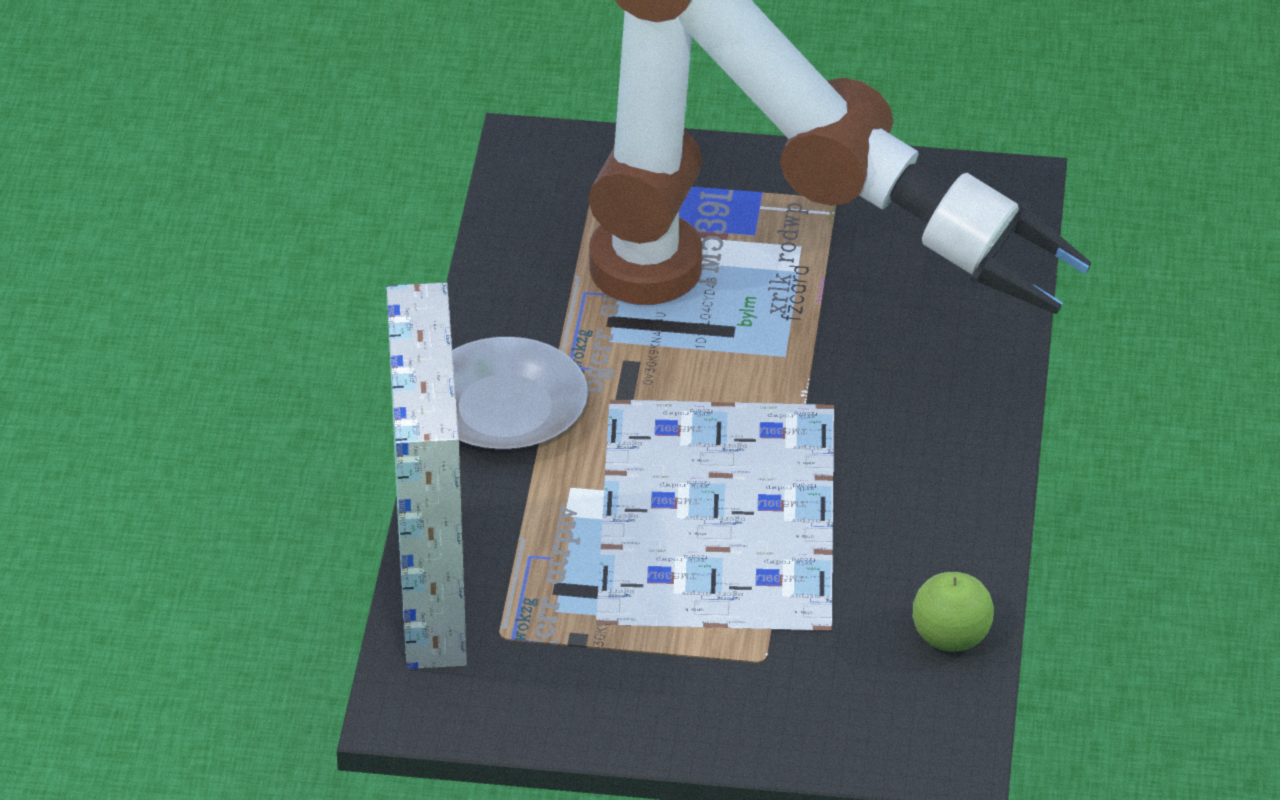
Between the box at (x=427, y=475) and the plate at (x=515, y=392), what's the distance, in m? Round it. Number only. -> 0.4
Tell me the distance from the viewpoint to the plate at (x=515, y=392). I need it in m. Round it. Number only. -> 4.5
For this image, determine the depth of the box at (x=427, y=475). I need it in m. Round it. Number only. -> 4.1
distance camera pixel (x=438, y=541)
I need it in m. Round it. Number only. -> 4.2
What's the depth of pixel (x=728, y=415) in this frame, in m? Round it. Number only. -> 4.5
